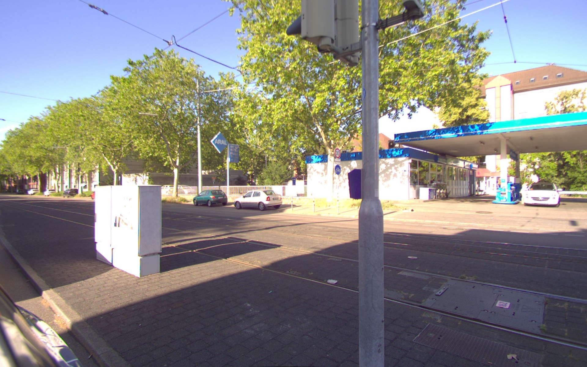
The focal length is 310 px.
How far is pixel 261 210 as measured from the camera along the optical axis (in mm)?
21298

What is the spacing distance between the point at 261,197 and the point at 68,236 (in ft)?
42.9

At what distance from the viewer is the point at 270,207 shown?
69.6 feet

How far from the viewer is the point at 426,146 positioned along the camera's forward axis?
2585 cm

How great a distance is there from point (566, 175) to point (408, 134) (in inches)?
1449

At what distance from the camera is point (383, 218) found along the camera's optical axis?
15443 mm

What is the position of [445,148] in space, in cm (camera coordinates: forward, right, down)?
(2676, 1372, -293)

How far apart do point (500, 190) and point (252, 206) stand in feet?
123

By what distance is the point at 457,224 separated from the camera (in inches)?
510

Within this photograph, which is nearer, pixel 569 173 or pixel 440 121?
pixel 569 173

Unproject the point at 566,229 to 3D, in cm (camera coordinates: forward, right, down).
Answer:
(1082, 987, 162)

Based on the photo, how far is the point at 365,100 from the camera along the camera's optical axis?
1843 mm

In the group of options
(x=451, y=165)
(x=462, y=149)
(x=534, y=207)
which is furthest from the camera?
(x=451, y=165)

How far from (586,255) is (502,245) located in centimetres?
136

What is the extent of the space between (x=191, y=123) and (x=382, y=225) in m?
26.3

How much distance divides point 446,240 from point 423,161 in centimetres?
1928

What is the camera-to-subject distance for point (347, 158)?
85.5 feet

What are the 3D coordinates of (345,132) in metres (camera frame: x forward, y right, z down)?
(22.76, 4.26, -3.60)

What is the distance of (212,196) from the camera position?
2579 cm

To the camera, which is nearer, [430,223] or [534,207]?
[430,223]

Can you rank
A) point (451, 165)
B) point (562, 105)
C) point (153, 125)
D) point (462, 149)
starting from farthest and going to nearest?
point (562, 105)
point (153, 125)
point (451, 165)
point (462, 149)

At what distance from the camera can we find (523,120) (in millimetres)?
18047

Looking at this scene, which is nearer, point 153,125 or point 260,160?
point 153,125
